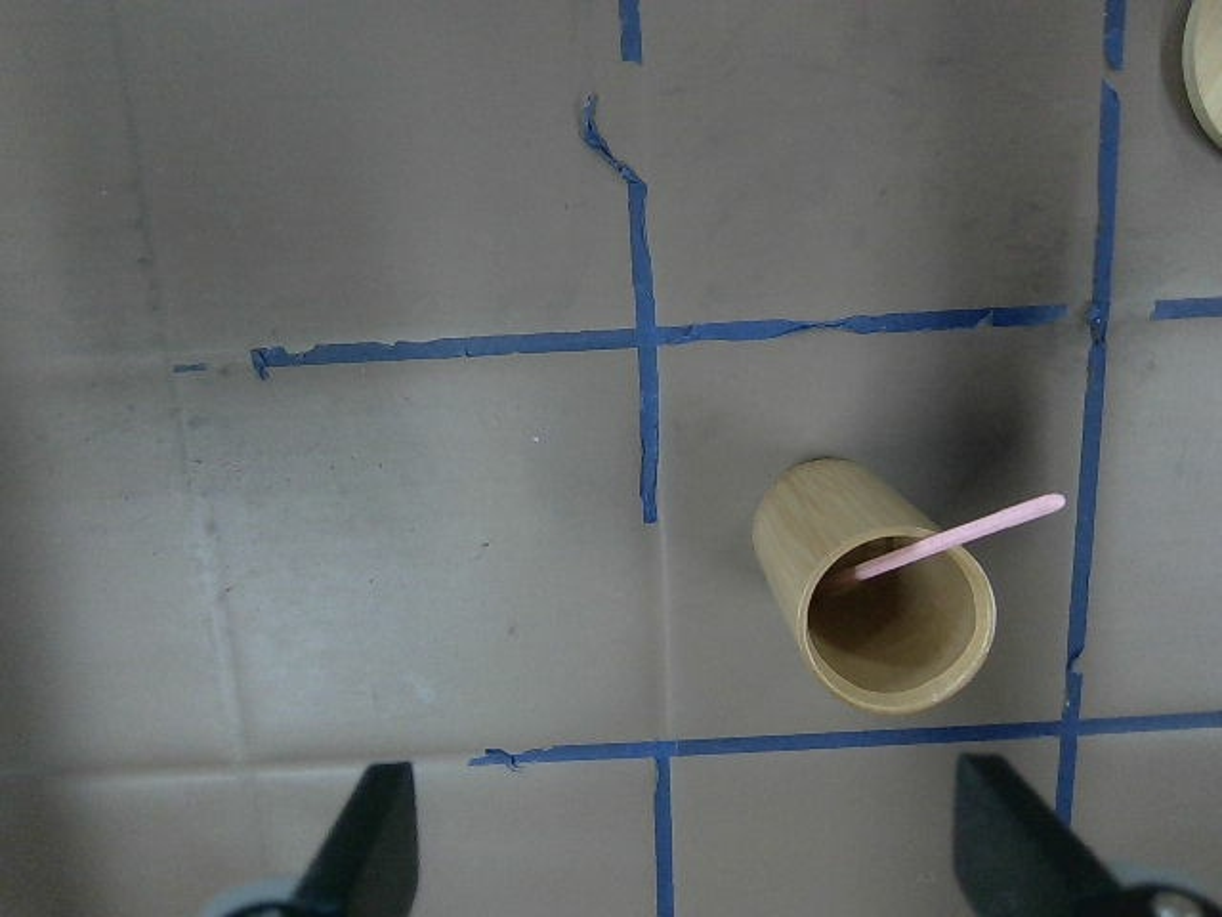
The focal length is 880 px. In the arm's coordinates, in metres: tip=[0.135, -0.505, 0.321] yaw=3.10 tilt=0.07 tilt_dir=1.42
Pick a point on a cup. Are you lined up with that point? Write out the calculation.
Cup: at (902, 639)
Going straight down, the gripper lands at: (643, 471)
Gap right in the image ≈ 0.122 m
Gap up in the image ≈ -0.071 m
Image right, in the arm's axes = (cos(yaw), sin(yaw)) = (cos(3.10), sin(3.10)) = (-0.999, 0.042)
Image up, in the arm's axes = (-sin(yaw), cos(yaw)) = (-0.042, -0.999)
Move = gap right × image right + gap up × image up = 0.122 × (-0.999, 0.042) + (-0.071) × (-0.042, -0.999) = (-0.119, 0.076) m
Goal = tip + move = (0.135, -0.505) + (-0.119, 0.076) = (0.016, -0.429) m
Distance to move = √((-0.119)² + 0.076²) = 0.141 m
Lined up (within 0.02 m)? 0.141 ≥ 0.02, so no
